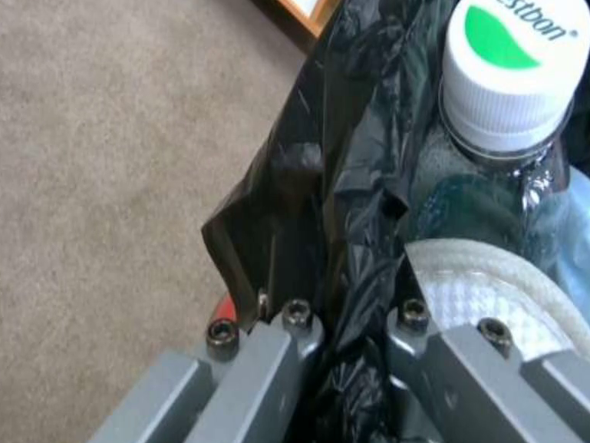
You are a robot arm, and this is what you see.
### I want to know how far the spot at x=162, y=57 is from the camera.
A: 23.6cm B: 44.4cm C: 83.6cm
C: 83.6cm

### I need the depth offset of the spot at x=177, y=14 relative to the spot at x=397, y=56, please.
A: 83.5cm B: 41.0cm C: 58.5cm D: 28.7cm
A: 83.5cm

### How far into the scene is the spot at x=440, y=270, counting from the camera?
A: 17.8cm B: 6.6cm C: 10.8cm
C: 10.8cm

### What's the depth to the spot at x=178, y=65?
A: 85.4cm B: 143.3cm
A: 85.4cm

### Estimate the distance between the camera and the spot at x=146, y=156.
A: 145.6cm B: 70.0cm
B: 70.0cm

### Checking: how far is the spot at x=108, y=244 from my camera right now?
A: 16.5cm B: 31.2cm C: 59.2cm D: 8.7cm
C: 59.2cm

